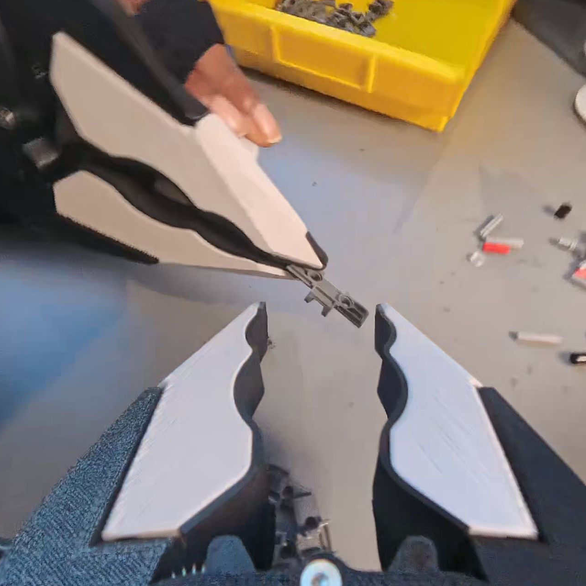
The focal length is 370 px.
camera to the spot at x=321, y=343 distance pls
[millimeters] Digits only.
206
What's the distance from my viewpoint to the spot at x=415, y=204 (millimeters)? Digits only.
259
Please verify whether the lens is less than 300 mm from the spot at x=24, y=383. Yes or no?
yes
please estimate depth for the spot at x=13, y=47
[millimeters] Digits only.
124
Is the gap between the camera and the spot at x=512, y=171 smaller than 410 mm? Yes or no?
yes
